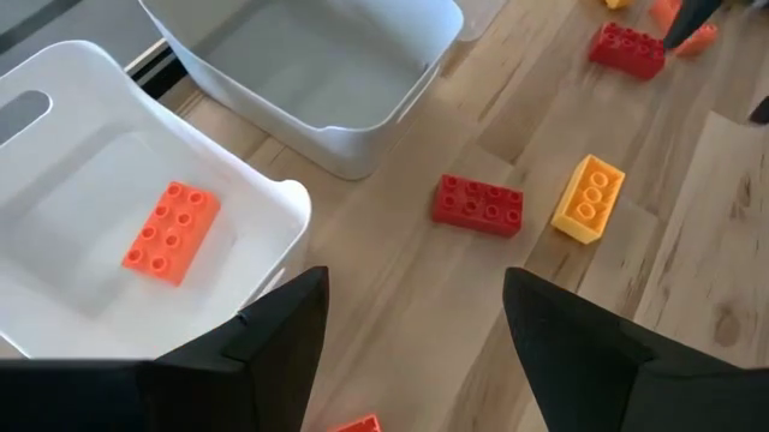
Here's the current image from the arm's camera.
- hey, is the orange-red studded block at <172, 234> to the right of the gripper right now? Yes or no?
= no
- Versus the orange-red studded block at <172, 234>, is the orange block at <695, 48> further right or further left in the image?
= right
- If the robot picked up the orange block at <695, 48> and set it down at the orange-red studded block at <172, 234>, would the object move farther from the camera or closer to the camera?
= closer
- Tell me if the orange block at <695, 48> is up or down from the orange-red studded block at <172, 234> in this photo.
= up
